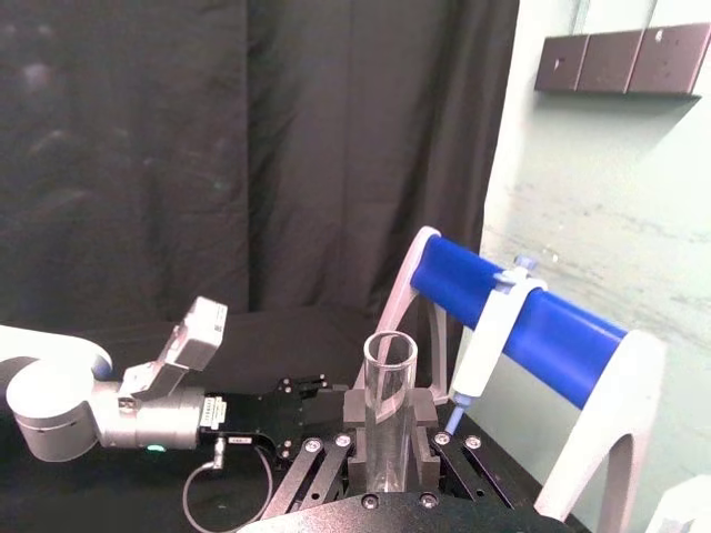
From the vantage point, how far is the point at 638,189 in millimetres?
685

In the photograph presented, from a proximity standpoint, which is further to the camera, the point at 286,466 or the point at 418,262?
the point at 418,262

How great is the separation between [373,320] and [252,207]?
0.326 m

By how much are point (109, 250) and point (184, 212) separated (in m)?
0.134

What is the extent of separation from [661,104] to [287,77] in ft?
1.917

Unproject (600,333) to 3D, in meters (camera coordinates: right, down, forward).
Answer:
(0.192, 0.052, 0.340)

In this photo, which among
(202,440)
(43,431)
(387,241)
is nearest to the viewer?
(43,431)

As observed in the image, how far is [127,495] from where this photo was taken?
0.453 meters

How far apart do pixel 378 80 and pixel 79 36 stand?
460 mm

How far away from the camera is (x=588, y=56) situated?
699 mm

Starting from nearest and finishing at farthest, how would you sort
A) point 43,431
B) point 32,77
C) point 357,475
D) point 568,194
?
point 357,475
point 43,431
point 32,77
point 568,194

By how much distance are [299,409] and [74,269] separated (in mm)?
494

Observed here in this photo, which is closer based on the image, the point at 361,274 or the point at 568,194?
the point at 568,194

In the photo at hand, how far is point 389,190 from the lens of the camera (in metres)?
0.869

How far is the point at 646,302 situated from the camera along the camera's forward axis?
68.6 cm

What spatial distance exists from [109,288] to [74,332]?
9.8 cm

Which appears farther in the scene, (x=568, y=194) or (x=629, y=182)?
(x=568, y=194)

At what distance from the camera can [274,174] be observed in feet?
2.589

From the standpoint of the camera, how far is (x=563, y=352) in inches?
14.25

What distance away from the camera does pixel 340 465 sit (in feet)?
0.410

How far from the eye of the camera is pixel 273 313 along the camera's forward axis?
869mm

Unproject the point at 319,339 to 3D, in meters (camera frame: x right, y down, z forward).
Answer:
(-0.064, 0.131, 0.797)

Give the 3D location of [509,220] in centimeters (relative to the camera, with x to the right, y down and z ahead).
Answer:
(32.4, -9.8, 91.5)
